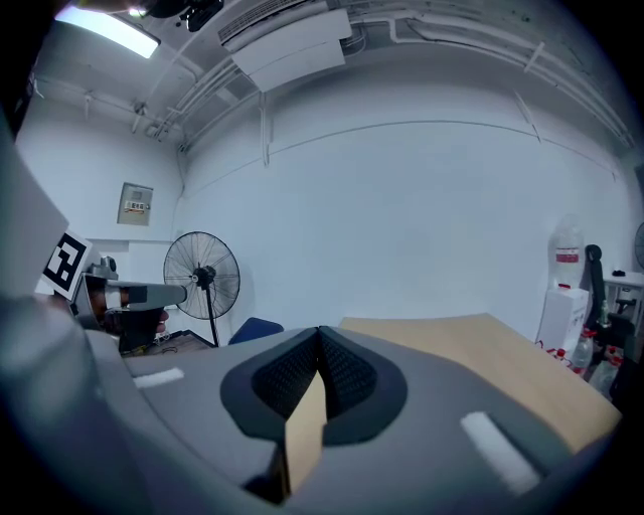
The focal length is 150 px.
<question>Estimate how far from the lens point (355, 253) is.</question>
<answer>Approximately 100 cm.</answer>
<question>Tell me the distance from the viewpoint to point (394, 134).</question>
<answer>Approximately 89 cm.</answer>
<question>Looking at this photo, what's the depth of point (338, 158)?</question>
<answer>Approximately 105 cm.</answer>
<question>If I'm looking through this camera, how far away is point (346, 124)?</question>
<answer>Approximately 102 cm.</answer>
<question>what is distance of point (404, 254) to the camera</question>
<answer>Approximately 89 cm.</answer>
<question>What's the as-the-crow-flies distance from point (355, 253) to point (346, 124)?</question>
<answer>Approximately 107 cm.</answer>
